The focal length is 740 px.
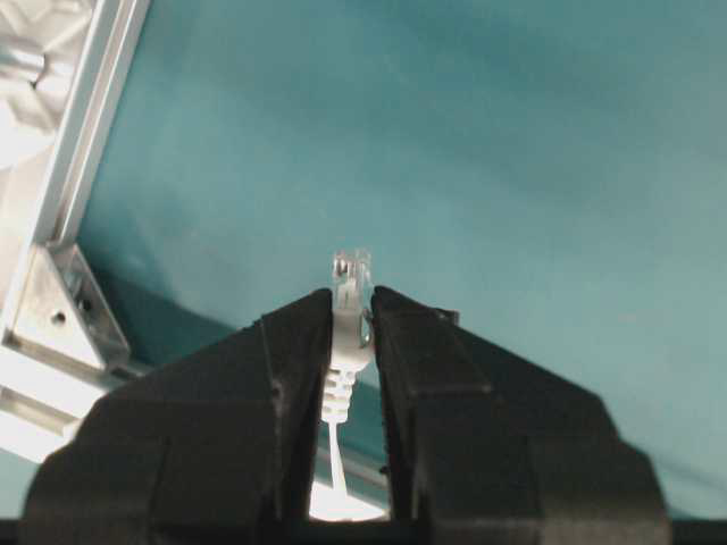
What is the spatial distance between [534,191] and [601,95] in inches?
1.29

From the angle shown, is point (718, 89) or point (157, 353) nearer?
point (718, 89)

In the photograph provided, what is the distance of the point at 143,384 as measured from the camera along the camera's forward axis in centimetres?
8.9

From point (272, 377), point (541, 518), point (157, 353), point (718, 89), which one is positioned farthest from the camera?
point (157, 353)

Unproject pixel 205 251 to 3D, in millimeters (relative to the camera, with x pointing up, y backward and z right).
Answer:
(10, -230, -48)

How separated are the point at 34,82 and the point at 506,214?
0.136 meters

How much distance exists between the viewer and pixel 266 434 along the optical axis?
0.078 metres

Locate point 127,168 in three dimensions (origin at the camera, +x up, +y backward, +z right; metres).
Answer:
(0.035, -0.229, -0.072)

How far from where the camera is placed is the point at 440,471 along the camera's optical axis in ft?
0.244

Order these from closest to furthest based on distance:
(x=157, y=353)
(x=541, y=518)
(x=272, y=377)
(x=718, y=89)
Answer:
(x=541, y=518) < (x=272, y=377) < (x=718, y=89) < (x=157, y=353)

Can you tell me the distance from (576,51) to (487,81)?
0.026 m

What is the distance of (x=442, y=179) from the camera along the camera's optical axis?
0.220 meters

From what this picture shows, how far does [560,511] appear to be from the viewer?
6.9cm

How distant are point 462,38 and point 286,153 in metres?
0.062

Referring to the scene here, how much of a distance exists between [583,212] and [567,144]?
2.0cm

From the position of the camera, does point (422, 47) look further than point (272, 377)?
Yes

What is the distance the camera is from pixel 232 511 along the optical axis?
68 mm

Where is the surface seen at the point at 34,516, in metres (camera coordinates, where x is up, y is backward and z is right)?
(-0.021, -0.067, -0.030)

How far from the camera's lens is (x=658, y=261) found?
0.707 feet

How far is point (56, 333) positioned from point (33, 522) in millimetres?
155

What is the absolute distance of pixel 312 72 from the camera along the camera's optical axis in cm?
21.9

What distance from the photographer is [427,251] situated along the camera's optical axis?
8.77 inches

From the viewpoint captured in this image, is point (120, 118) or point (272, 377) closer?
point (272, 377)
